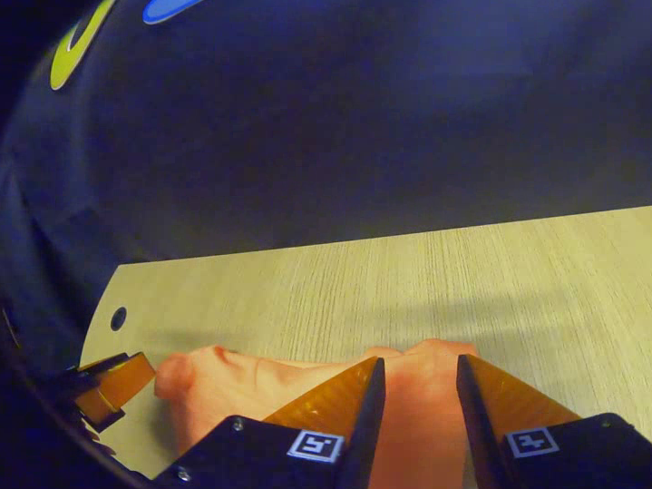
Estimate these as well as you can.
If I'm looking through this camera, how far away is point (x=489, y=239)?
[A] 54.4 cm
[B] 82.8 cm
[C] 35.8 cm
C

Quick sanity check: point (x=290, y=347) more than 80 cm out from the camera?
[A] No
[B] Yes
A

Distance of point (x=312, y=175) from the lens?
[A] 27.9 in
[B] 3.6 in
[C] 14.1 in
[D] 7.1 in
C

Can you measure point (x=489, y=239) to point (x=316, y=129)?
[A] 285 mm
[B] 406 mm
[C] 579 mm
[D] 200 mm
A

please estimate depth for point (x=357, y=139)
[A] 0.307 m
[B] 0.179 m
A

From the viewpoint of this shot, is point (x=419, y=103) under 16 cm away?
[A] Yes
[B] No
B

